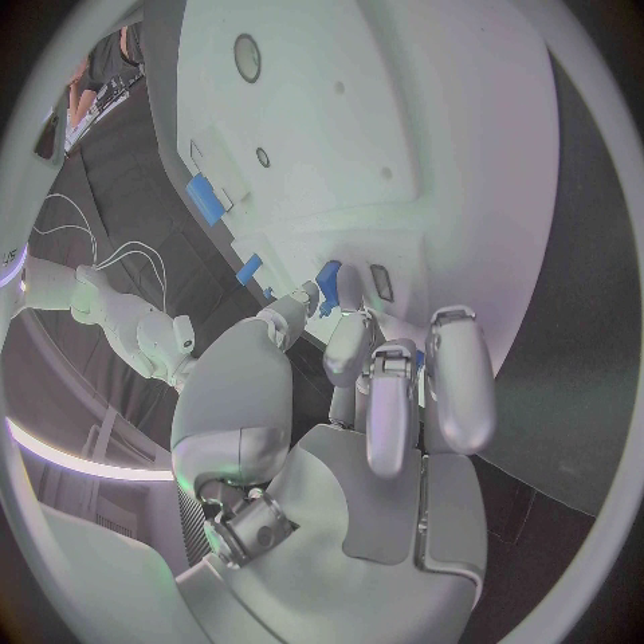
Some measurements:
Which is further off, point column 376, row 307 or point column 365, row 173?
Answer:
Farther: point column 376, row 307
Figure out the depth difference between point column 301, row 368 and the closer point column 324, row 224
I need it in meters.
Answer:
That's about 0.889 metres.
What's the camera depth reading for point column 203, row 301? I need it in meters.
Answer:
Depth: 0.914 metres.
